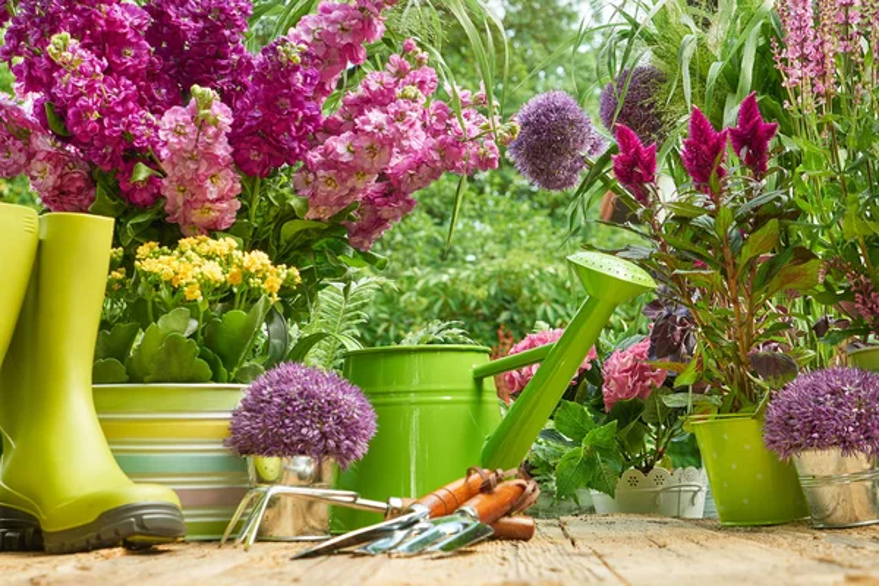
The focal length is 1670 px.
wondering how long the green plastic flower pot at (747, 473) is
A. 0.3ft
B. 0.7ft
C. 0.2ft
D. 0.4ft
D. 0.4ft
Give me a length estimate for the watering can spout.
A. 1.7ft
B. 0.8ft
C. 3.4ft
B. 0.8ft
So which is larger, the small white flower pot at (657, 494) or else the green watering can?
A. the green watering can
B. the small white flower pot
A. the green watering can
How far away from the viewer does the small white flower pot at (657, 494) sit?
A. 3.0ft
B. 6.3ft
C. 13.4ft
B. 6.3ft
